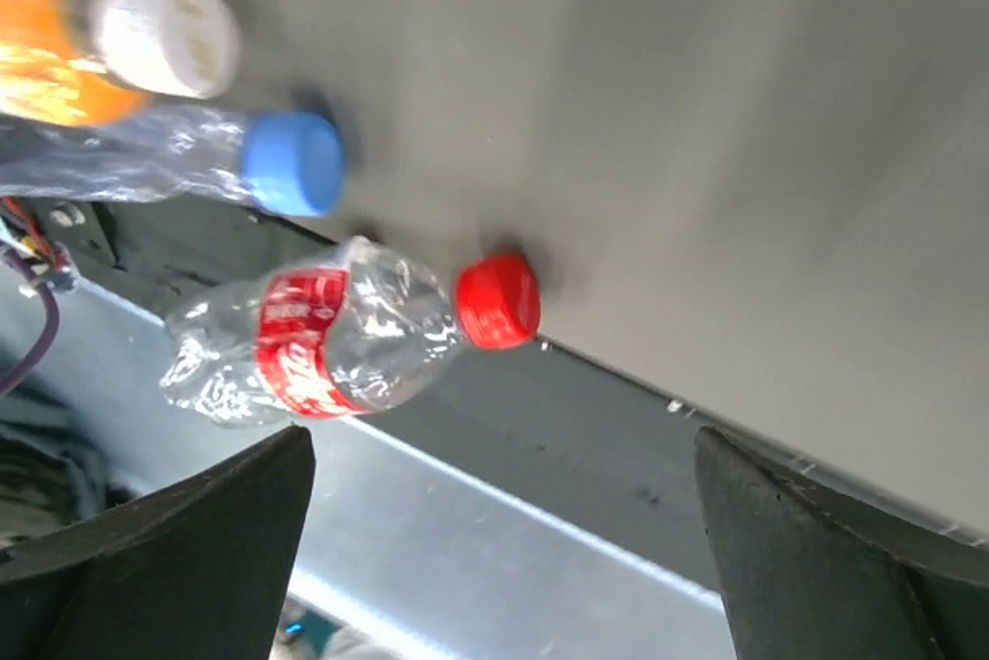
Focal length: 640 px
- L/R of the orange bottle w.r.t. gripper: Left.
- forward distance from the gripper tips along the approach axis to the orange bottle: 9 cm.
